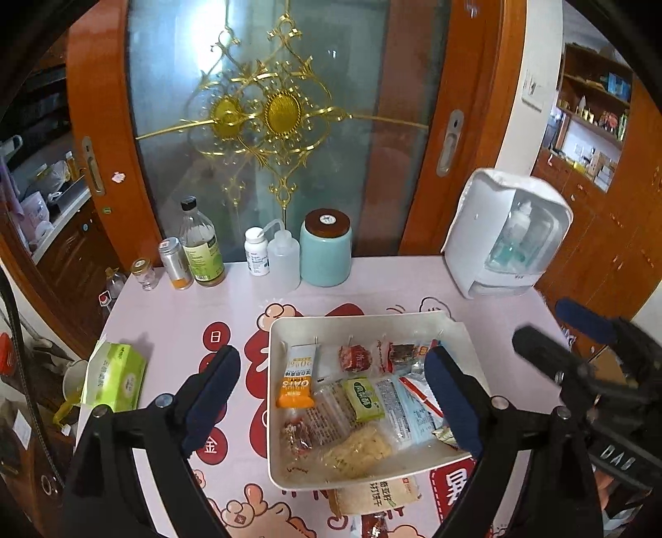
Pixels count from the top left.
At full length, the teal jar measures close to 15.8 cm.
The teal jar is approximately 9.7 cm in width.
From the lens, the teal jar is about 45.3 cm away.
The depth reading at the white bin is 41.9 cm.
